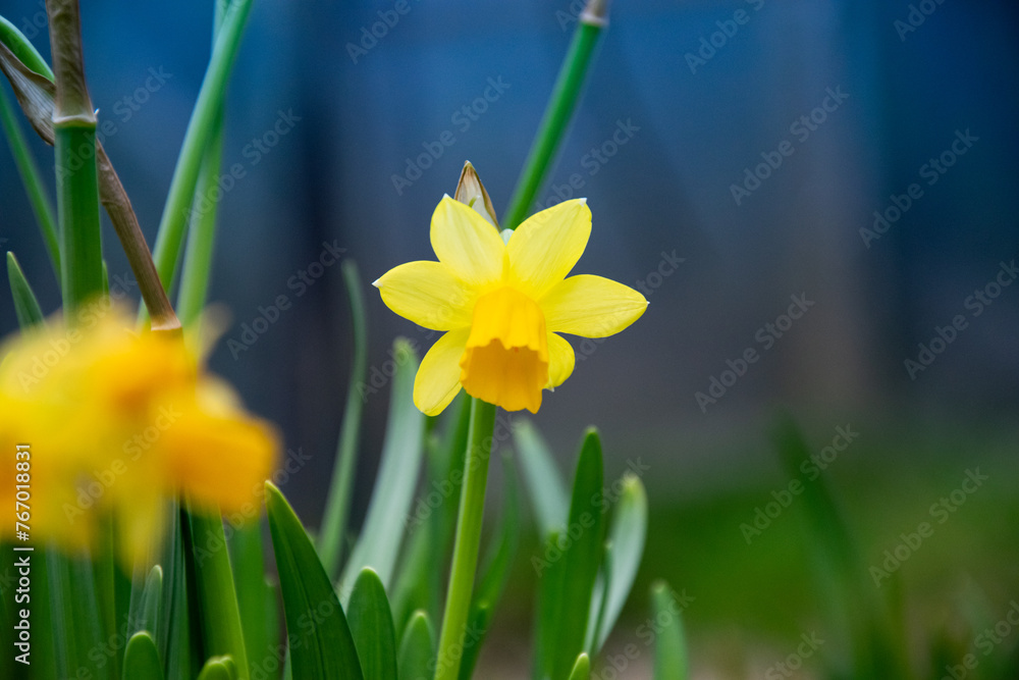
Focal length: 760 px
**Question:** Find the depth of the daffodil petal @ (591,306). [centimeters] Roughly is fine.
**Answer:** approx. 17 cm

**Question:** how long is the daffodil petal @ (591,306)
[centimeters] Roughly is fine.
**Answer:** approx. 2 cm

